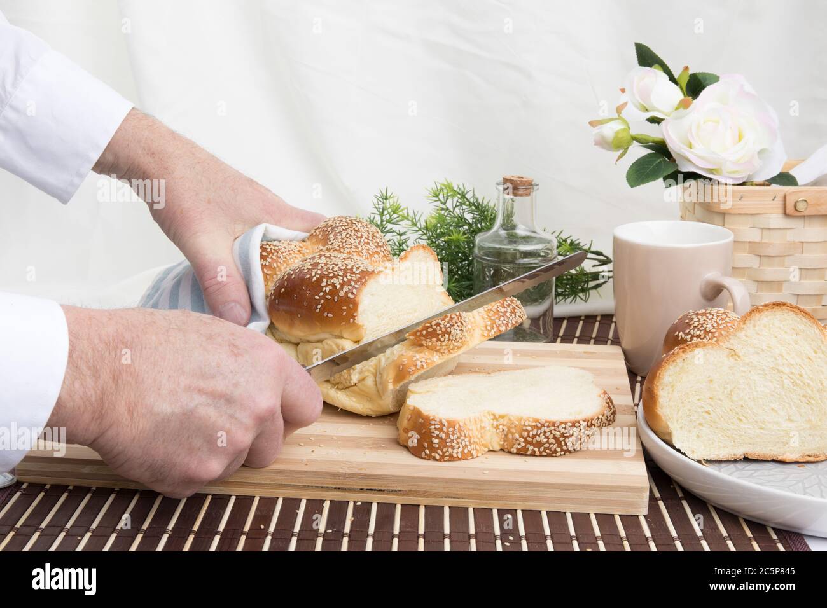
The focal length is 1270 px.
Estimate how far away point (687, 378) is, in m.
0.77
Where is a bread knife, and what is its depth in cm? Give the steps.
Location: (463, 306)
Opposite edges: (309, 373), (584, 254)
Span in pixels = √((584 − 309)² + (373 − 254)²) = 300 px
Actual span ≈ 19.7 cm
Depth = focal length × actual span ÷ span in pixels = 1270 × 19.7 ÷ 300 = 83.4 cm
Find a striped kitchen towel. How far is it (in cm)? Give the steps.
Location: (247, 262)
Opposite edges: (141, 307), (305, 236)
Span in pixels = √((305 − 141)² + (307 − 236)²) = 179 px
Actual span ≈ 12.5 cm
Depth = focal length × actual span ÷ span in pixels = 1270 × 12.5 ÷ 179 = 88.7 cm
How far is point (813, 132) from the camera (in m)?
1.18
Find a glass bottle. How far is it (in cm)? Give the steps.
Location: (517, 256)
Opposite edges: (505, 175), (530, 341)
Span in pixels = √((530 − 505)² + (341 − 175)²) = 168 px
Actual span ≈ 12.8 cm
Depth = focal length × actual span ÷ span in pixels = 1270 × 12.8 ÷ 168 = 96.8 cm
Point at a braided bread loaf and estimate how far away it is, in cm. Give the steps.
Location: (367, 308)
Opposite edges: (263, 270), (469, 347)
Span in pixels = √((469 − 263)² + (347 − 270)²) = 220 px
Actual span ≈ 14.8 cm
Depth = focal length × actual span ÷ span in pixels = 1270 × 14.8 ÷ 220 = 85.4 cm
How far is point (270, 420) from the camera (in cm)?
73.1
